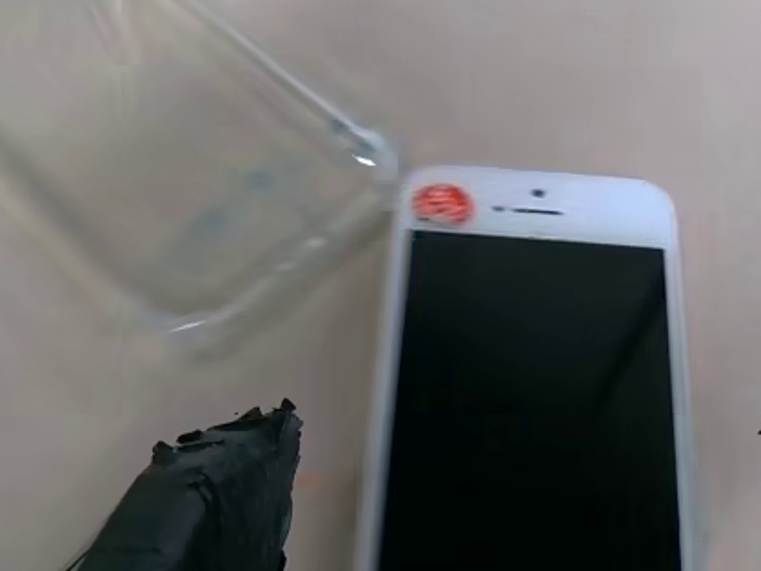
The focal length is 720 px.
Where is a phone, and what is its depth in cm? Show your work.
Location: (576, 440)
Edges: (364, 494), (692, 494)
Apparent span = 692 − 364 = 328 px
Real span ≈ 5.3 cm
Distance = focal length × real span ÷ apparent span = 720 × 5.3 ÷ 328 = 11.6 cm
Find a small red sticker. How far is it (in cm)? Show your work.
Location: (440, 202)
Edges: (413, 204), (473, 204)
Apparent span = 473 − 413 = 60 px
Real span ≈ 1.2 cm
Distance = focal length × real span ÷ apparent span = 720 × 1.2 ÷ 60 = 14.4 cm
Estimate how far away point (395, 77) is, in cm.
16.3
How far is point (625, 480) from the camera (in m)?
0.117
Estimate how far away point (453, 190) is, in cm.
14.1
